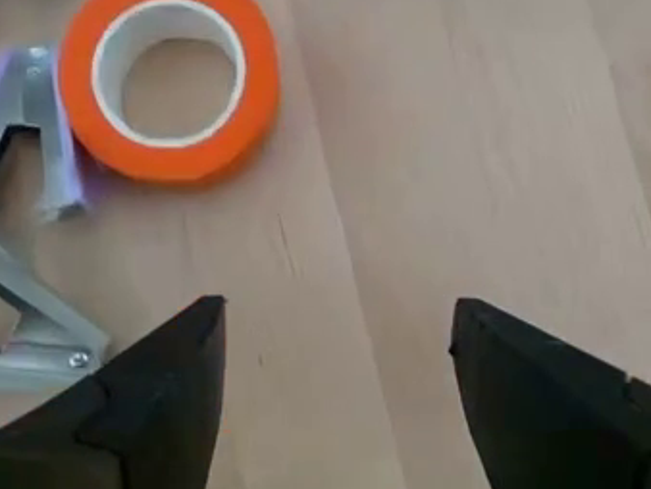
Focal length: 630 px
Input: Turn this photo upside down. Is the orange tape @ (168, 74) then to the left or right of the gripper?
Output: right
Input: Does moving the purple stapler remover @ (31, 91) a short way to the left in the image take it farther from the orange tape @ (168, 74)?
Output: yes
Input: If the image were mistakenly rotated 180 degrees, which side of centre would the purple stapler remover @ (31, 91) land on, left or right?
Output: right
